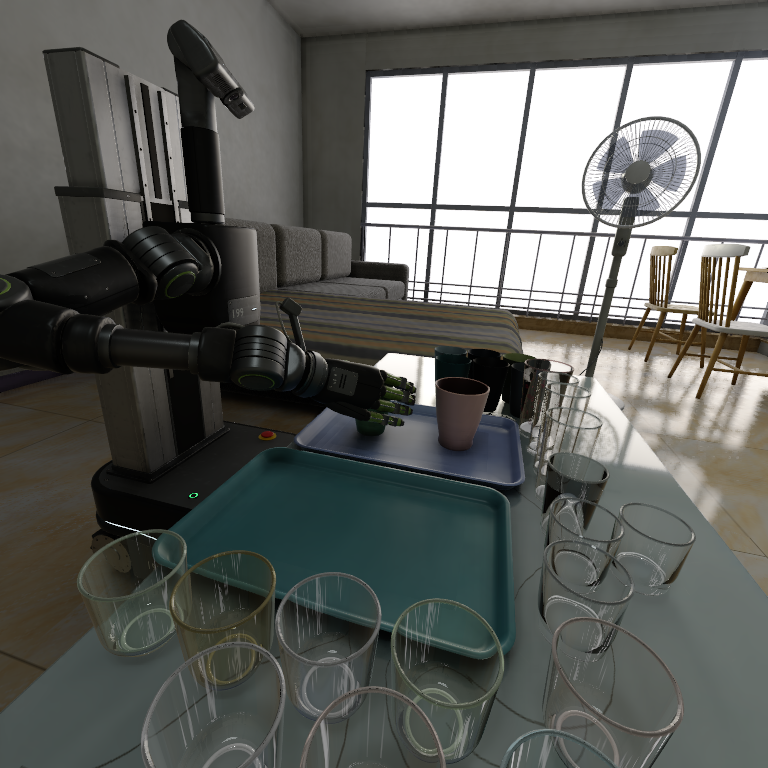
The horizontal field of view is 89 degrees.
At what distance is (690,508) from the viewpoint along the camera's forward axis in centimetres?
52.1

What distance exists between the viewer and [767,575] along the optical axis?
40.12 inches

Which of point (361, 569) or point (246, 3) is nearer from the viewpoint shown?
point (361, 569)

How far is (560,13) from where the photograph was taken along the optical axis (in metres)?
3.312

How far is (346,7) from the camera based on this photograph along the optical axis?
3396 mm

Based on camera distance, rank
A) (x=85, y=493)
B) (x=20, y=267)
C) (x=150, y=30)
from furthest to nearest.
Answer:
(x=150, y=30)
(x=20, y=267)
(x=85, y=493)

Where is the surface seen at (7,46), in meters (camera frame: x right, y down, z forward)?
(-1.666, -1.493, 1.722)

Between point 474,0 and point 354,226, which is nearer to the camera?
point 474,0

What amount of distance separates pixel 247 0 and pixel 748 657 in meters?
4.567

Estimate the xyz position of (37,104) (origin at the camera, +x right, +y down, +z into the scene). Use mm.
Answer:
(-1655, -1335, 1860)

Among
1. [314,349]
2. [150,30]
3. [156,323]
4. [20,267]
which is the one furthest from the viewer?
[150,30]

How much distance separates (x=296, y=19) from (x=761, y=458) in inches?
190.66

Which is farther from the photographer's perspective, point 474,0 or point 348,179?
point 348,179

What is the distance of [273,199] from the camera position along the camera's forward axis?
3871 mm

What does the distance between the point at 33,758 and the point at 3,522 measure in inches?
45.66

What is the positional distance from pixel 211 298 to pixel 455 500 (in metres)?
0.568

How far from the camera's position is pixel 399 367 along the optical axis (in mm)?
1059

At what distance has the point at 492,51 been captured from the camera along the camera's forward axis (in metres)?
3.567

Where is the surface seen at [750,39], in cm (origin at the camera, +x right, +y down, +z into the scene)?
(292.6, -275.0, 310.8)

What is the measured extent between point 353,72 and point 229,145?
5.579 ft

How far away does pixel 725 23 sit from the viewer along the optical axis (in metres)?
3.117

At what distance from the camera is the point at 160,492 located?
823 millimetres

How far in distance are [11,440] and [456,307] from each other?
6.788 feet
